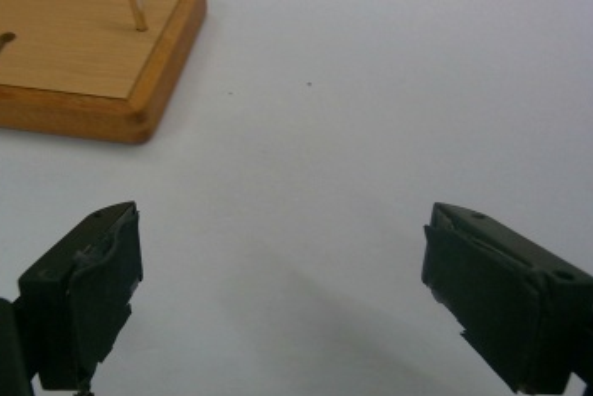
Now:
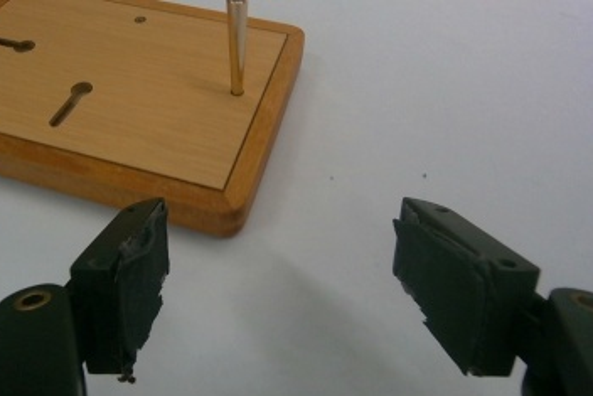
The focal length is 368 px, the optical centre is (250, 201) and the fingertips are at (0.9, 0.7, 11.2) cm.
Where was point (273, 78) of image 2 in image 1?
[174, 15]
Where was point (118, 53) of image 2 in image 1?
[39, 7]
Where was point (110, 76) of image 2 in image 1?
[31, 26]
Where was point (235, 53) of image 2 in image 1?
out of view
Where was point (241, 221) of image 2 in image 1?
[149, 125]
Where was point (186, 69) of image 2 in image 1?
[98, 15]
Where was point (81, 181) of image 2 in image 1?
[9, 106]
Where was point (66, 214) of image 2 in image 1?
[1, 144]
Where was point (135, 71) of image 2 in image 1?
[54, 20]
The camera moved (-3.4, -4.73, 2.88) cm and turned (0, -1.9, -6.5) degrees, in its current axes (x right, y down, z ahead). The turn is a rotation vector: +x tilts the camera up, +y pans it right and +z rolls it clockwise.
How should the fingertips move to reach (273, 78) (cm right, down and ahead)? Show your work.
In image 1: (174, 15)
Lens distortion: small
Without the rotation = (174, 15) rotated by (0, 1.9, 6.5) degrees = (208, 9)
Shift in y = 9 - 78 = -69 px
Pixels from centre = 9 - 201 = -192 px
Depth = (focal length * move down - pixels from centre * move ahead) / shift = (368 * (-4.73) - (-192) * 2.88) / (-69) = (-1740.64 - (-552.96)) / (-69) = -1187.68 / (-69) = 17.2 cm
Right of the camera = (x - centre x) * depth / focal length = (273 - 250) * 17.2 / 368 = 1.1 cm
Down from the camera = (y - centre y) * depth / focal length = (78 - 201) * 17.2 / 368 = -5.7 cm
From the fingertips = (right, down, depth) - fingertips = (1.1, -5.7, 17.2) - (0.9, 0.7, 11.2) = (0.2, -6.4, 6.0) cm
Would closing now pinch that exact spot? no
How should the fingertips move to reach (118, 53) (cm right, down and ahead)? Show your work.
In image 1: (39, 7)
Lens distortion: small
Without the rotation = (39, 7) rotated by (0, 1.9, 6.5) degrees = (78, -11)
Shift in y = -11 - 53 = -64 px
Pixels from centre = -11 - 201 = -212 px
Depth = (focal length * move down - pixels from centre * move ahead) / shift = (368 * (-4.73) - (-212) * 2.88) / (-64) = (-1740.64 - (-610.56)) / (-64) = -1130.08 / (-64) = 17.7 cm
Right of the camera = (x - centre x) * depth / focal length = (118 - 250) * 17.7 / 368 = -6.3 cm
Down from the camera = (y - centre y) * depth / focal length = (53 - 201) * 17.7 / 368 = -7.1 cm
From the fingertips = (right, down, depth) - fingertips = (-6.3, -7.1, 17.7) - (0.9, 0.7, 11.2) = (-7.2, -7.8, 6.5) cm
Would closing now pinch that exact spot? no
